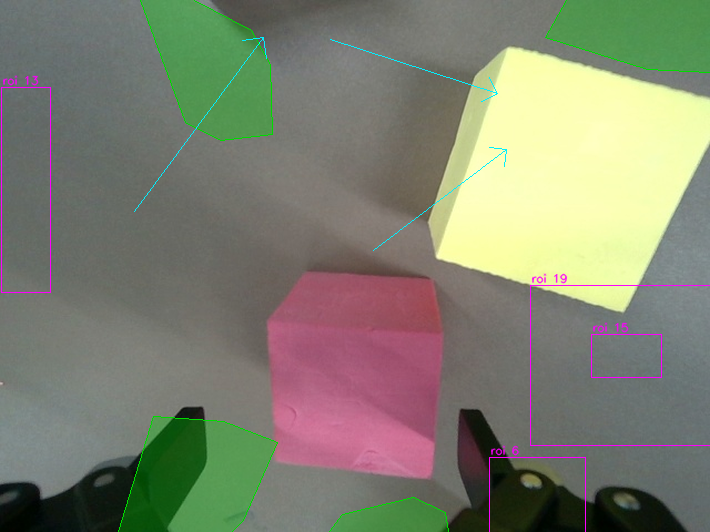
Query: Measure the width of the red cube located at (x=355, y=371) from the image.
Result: Somewhere near 2.3 in.
